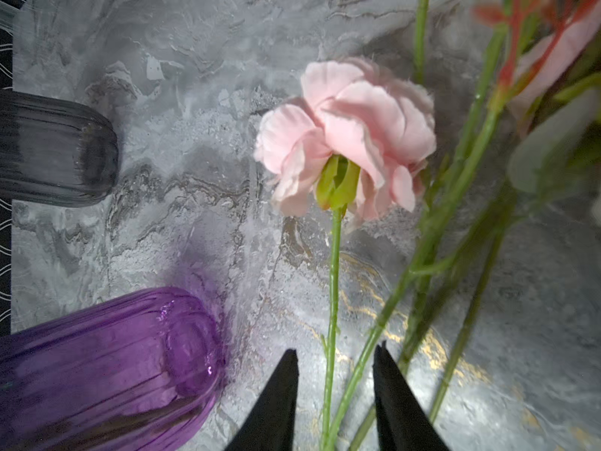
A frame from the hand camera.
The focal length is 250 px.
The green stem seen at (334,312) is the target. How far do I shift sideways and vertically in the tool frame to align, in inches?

left by 0.1, down by 0.9

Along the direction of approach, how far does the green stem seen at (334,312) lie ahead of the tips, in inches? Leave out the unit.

1.9

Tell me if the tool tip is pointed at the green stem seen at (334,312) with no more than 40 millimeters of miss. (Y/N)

Y.

